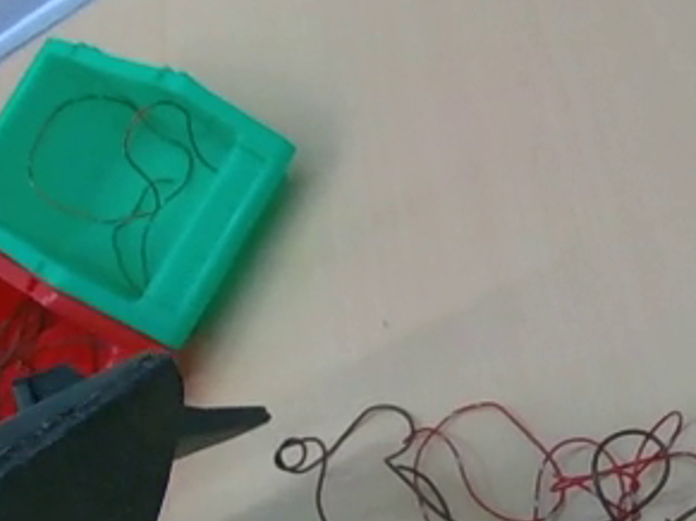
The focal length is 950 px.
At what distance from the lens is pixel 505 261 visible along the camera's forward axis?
1.370 feet

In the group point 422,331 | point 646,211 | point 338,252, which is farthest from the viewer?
point 338,252

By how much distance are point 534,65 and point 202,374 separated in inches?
9.09

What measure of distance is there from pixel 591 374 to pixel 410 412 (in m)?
0.09

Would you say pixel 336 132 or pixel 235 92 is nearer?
pixel 336 132

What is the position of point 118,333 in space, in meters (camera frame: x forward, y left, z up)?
(0.474, 0.109, -0.035)

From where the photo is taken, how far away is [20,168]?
1.884ft

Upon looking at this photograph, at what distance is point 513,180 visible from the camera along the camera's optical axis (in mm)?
433

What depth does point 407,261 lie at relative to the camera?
45.2cm

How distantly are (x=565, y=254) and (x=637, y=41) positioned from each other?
4.26 inches

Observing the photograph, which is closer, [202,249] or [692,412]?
[692,412]

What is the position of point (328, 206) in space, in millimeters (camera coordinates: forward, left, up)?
(497, 9, 28)

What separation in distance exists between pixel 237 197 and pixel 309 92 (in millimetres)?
92

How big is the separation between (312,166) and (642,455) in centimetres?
24.8

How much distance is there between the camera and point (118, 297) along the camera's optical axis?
478mm

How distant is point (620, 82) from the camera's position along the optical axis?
1.372 feet

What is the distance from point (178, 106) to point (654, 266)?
0.26 meters

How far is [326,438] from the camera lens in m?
0.44

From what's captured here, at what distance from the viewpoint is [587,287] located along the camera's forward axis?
38.7 cm

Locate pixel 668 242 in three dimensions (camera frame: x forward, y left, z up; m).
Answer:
(0.373, -0.131, 0.007)

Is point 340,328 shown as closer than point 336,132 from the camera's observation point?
Yes

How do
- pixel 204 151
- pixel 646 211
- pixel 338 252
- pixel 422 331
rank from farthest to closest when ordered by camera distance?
pixel 204 151, pixel 338 252, pixel 422 331, pixel 646 211

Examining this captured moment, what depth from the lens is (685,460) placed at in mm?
335
